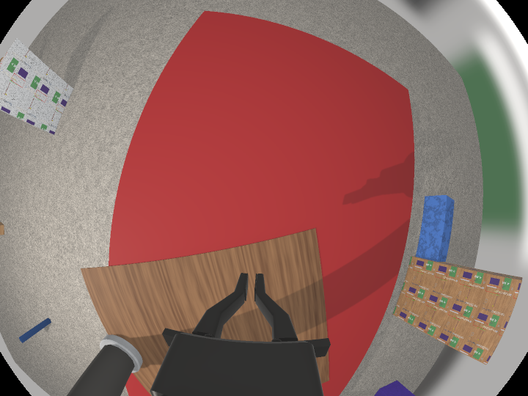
Prompt: How far past the fingertips, in the pointing direction, is pixel (404, 169)?
A) 13 cm
B) 20 cm
Response: B

Prompt: How far past the fingertips, in the pointing direction, is pixel (291, 187)?
A) 14 cm
B) 5 cm
C) 3 cm
D) 8 cm
Response: A

Prompt: How far past the fingertips, in the pointing direction, is pixel (193, 105)?
A) 9 cm
B) 14 cm
C) 22 cm
Response: B

